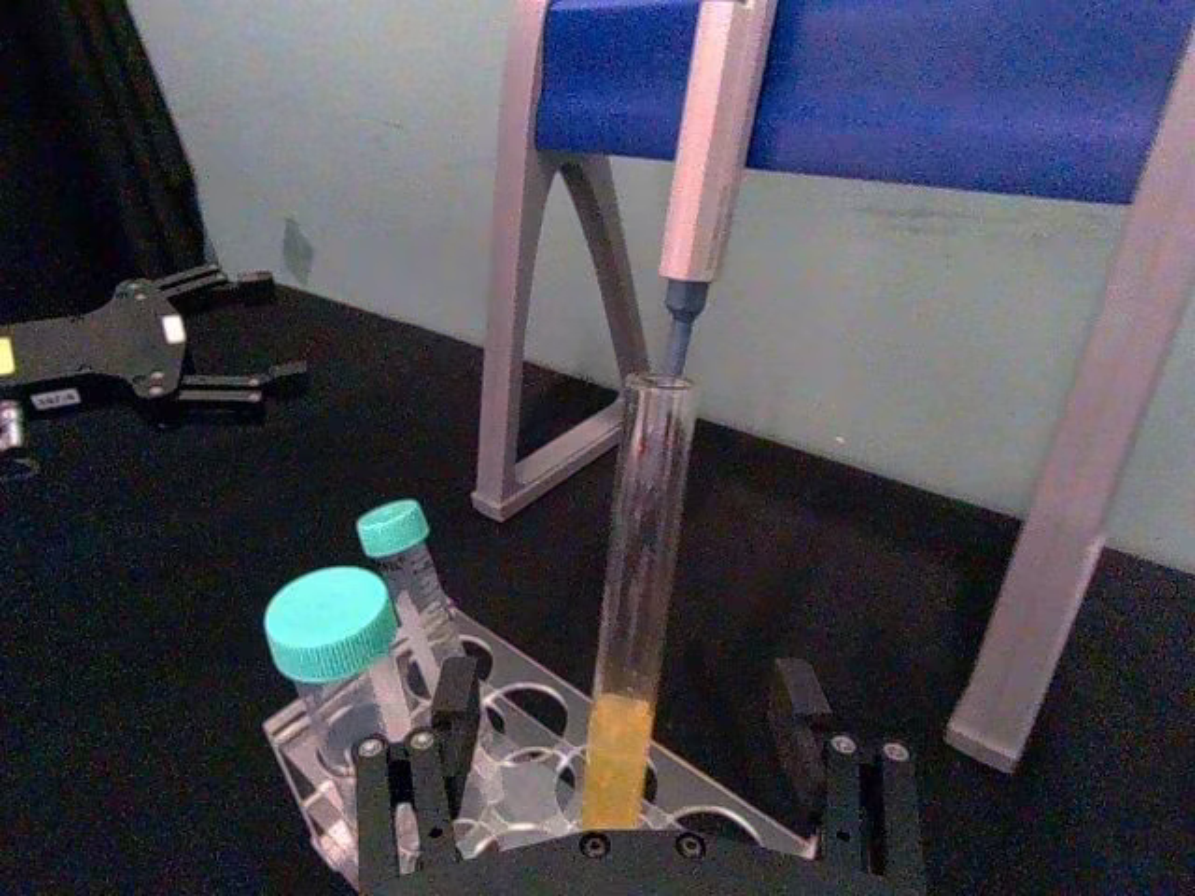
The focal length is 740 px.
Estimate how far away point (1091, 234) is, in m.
0.34
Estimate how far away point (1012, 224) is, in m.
0.36
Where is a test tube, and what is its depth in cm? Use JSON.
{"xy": [658, 402], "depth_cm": 17.4}
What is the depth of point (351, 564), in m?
0.41
